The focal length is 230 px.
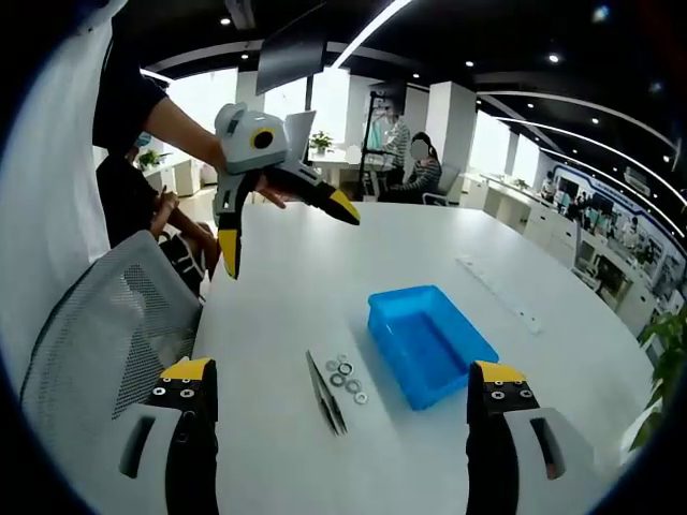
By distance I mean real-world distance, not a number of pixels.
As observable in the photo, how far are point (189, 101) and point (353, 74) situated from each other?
3.203 m

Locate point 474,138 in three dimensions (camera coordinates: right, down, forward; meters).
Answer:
(2.823, -2.674, 3.809)

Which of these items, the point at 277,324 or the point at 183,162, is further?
the point at 183,162

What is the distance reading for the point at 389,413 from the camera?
20.9 centimetres

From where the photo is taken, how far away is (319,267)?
0.452 metres

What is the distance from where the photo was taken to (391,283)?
42.7cm

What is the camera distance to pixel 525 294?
16.69 inches

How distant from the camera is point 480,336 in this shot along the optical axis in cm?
24.9

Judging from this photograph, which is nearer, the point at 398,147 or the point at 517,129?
the point at 398,147

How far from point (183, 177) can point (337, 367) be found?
4.235 metres

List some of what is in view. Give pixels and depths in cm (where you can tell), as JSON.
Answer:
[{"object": "mesh office chair", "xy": [103, 334]}, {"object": "washers", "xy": [351, 383], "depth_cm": 24.3}]

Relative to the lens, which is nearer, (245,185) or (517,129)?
(245,185)

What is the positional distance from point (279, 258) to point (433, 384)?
0.375m

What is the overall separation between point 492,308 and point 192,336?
0.542m

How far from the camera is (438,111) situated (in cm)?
335.3

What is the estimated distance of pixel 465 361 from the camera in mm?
266

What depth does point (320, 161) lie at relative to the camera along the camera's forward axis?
85.95 inches

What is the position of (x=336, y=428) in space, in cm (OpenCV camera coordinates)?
(-0.9, 17.5, 19.1)
